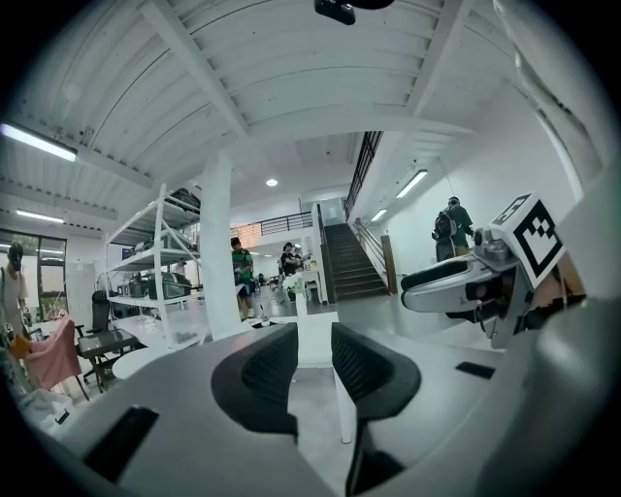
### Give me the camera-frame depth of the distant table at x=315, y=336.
0.75 m.

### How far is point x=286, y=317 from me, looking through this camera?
Roughly 1.13 m.

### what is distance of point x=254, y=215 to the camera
Roughly 6.70 m from the viewpoint.

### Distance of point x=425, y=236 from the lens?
Maybe 3.03 m.

